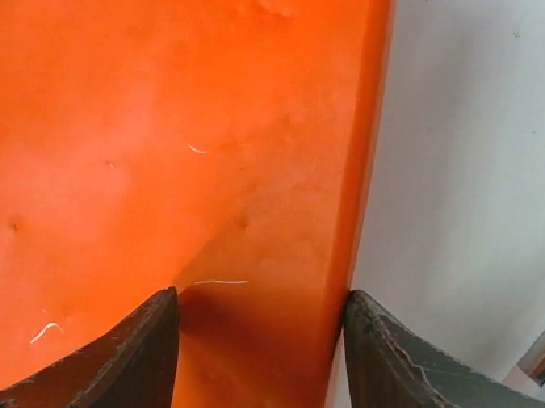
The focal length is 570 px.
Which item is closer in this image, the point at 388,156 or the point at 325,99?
the point at 325,99

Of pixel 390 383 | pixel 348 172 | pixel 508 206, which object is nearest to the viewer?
pixel 390 383

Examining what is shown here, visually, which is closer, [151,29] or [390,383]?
[390,383]

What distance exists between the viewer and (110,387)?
8.3cm

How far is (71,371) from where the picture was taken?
0.089 meters

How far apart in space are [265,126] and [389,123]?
70 millimetres

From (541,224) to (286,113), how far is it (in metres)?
0.101

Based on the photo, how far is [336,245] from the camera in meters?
0.139

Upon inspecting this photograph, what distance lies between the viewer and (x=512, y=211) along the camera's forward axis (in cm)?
18.9

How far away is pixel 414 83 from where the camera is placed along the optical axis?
19.6cm

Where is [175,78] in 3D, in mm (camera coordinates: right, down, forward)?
(-25, -32, 148)

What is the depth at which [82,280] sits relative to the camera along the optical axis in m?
0.154

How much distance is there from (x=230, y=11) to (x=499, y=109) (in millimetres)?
98

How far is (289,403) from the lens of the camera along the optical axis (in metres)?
0.140

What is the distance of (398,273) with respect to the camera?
19.7cm

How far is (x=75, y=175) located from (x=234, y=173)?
45 millimetres

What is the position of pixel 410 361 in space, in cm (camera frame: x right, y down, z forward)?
(2.3, 2.6, 9.3)
